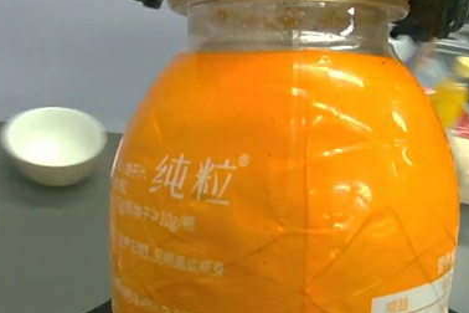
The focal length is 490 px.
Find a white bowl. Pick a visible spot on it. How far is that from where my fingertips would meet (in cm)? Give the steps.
Where the fingertips would meet: pixel (272, 279), depth ≈ 14.9 cm
White bowl: pixel (53, 142), depth ≈ 65.1 cm
Ahead = object depth − fingertip depth = 65.1 − 14.9 = 50.2 cm
Right of the fingertips ≈ -29.2 cm
Down from the fingertips ≈ -12.0 cm
Straight-line distance = √(ahead² + right² + down²) = √(50.2² + (-29.2)² + (-12.0)²) = 59.3 cm
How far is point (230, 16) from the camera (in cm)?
7.3
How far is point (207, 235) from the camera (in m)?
0.069
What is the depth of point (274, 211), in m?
0.066
